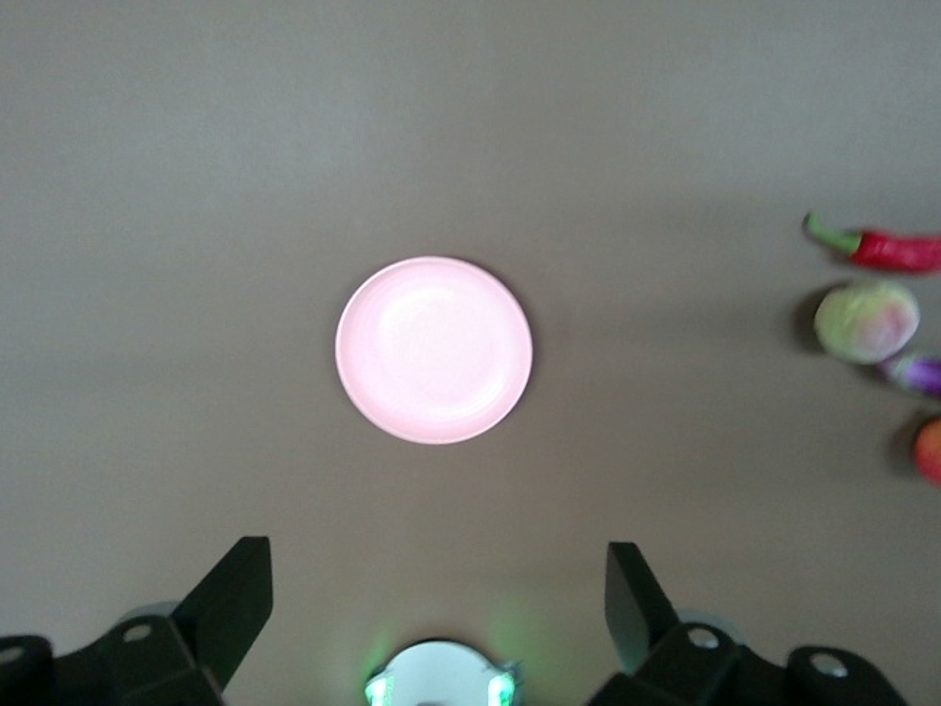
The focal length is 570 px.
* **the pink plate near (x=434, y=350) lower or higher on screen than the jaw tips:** higher
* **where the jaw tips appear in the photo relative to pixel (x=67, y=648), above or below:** above
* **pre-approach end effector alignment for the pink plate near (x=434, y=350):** left: 3 cm, then up: 3 cm
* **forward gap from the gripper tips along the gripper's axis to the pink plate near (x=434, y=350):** 44 cm
